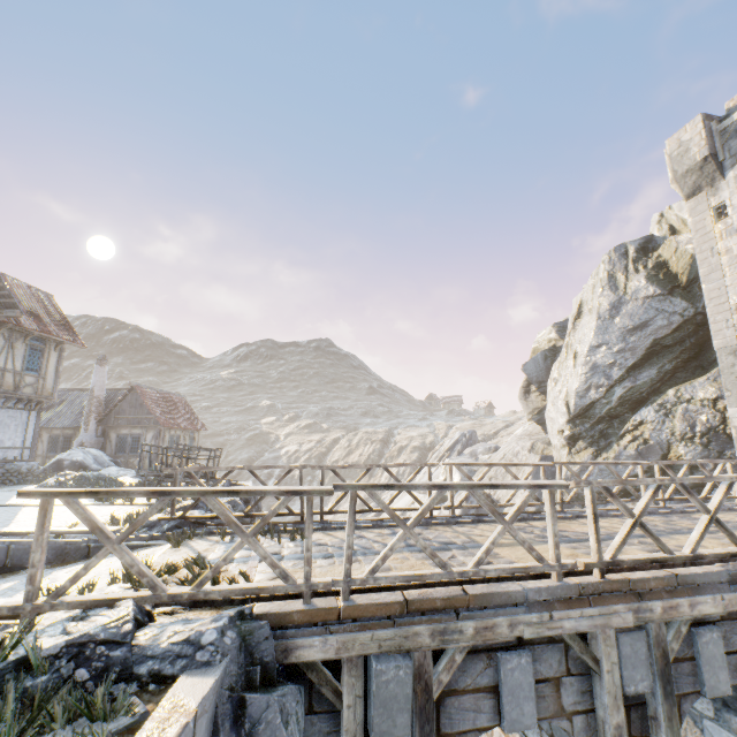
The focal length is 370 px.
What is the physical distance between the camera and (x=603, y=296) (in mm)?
20219

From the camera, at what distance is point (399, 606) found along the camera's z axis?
3.94m

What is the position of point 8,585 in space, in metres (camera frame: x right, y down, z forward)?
(-5.62, 3.39, 5.76)

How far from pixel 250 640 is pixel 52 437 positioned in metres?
31.4

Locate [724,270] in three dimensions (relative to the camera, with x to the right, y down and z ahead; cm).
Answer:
(1371, -379, 1417)

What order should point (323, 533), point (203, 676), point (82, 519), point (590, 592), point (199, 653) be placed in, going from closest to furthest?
point (203, 676), point (199, 653), point (82, 519), point (590, 592), point (323, 533)

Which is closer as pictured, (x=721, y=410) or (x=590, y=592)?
(x=590, y=592)

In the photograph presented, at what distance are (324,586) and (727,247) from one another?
18.9m

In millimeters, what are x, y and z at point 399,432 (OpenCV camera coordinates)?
(5626, 11783, 67938)

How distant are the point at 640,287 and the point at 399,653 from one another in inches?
829

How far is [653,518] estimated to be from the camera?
8.52m

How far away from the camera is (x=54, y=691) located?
2.43m

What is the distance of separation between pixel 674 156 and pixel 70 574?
78.1ft

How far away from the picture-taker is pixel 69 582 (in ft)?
11.3

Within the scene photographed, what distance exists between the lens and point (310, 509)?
158 inches

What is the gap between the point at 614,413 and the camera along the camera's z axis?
18.9 metres

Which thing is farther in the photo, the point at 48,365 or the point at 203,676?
the point at 48,365

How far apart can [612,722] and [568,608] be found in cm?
124

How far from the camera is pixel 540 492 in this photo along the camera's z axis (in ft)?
76.7

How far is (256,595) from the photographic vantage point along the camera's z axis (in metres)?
4.01

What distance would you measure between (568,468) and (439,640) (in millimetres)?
7078

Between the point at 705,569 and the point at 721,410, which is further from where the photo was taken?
the point at 721,410

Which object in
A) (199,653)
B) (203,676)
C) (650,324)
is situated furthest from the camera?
(650,324)
